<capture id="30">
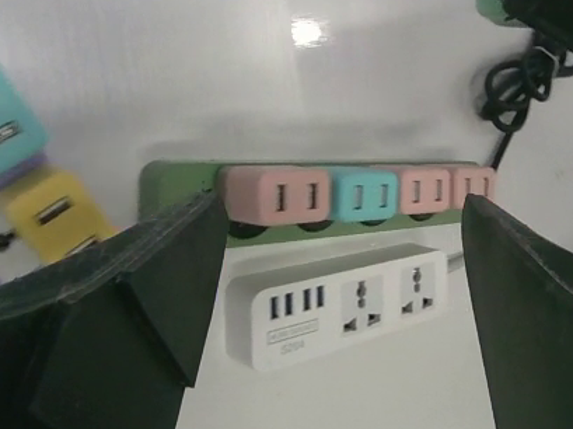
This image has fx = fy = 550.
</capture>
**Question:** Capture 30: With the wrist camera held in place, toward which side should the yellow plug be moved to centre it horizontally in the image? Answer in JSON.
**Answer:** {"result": "right"}

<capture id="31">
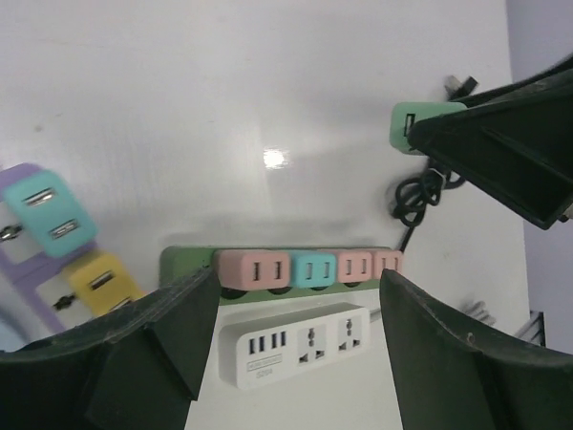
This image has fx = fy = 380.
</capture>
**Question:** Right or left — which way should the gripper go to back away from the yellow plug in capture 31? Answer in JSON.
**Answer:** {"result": "right"}

